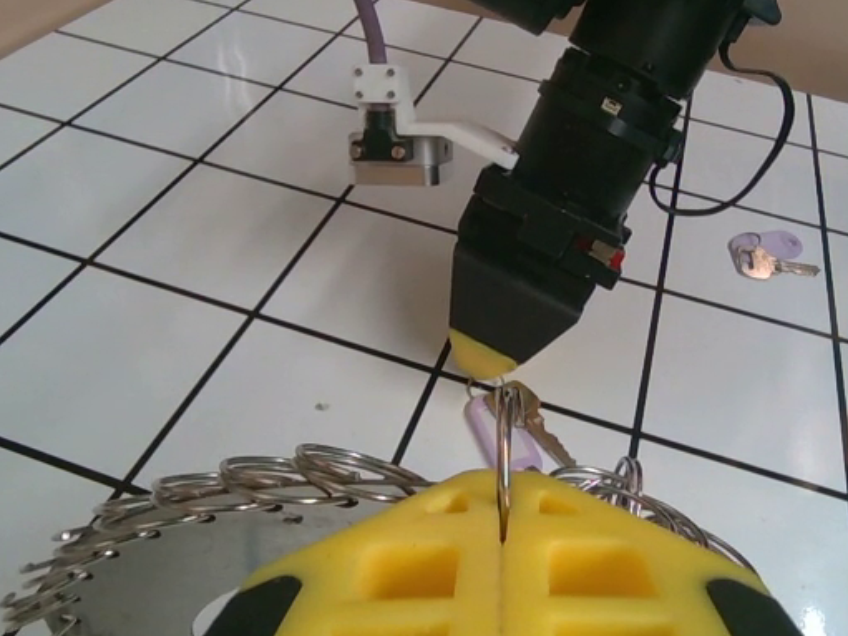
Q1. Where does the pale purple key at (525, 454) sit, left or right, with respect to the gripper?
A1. right

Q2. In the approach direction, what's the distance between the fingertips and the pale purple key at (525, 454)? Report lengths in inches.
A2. 6.2 inches

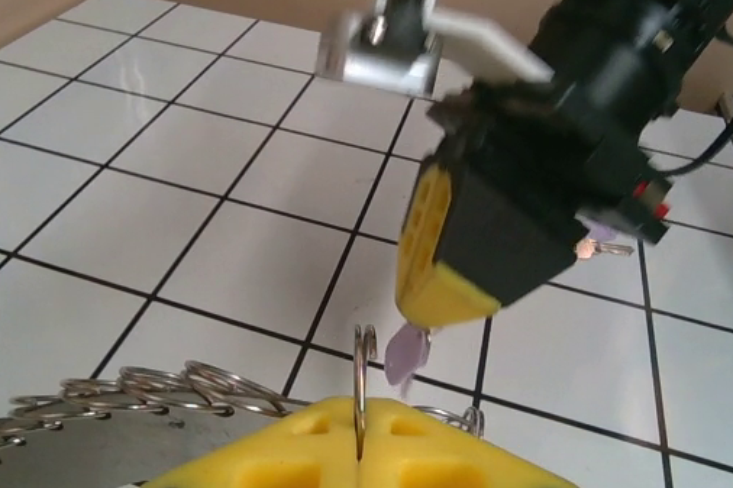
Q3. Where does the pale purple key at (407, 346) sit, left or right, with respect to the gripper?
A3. right

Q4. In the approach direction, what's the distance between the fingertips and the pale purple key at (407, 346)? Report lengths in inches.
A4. 5.8 inches

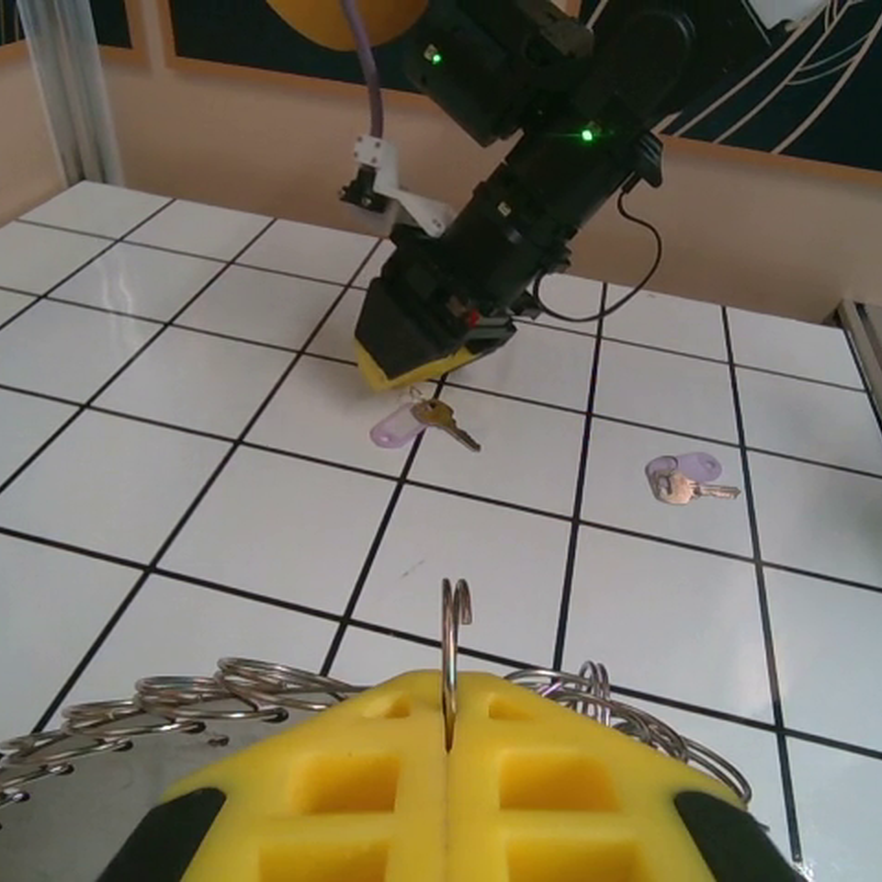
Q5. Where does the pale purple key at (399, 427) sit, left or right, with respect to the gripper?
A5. left

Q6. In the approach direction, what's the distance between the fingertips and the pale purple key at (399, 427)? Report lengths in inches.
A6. 13.4 inches

